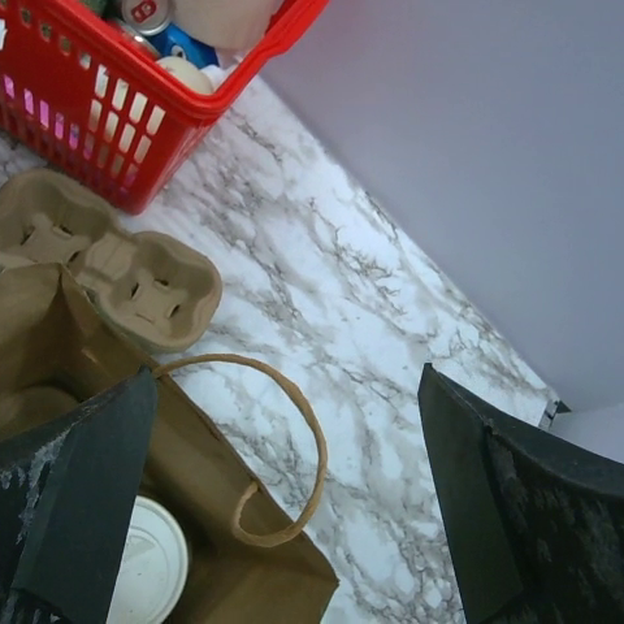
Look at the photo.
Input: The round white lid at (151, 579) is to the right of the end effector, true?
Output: No.
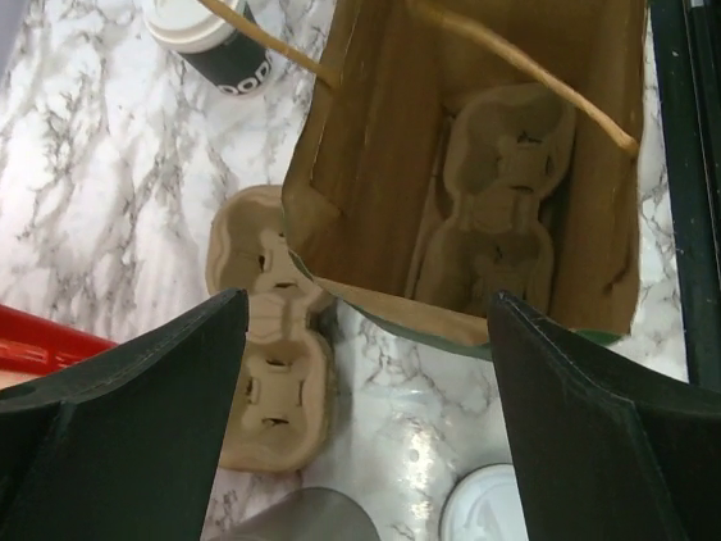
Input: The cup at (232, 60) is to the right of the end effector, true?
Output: No.
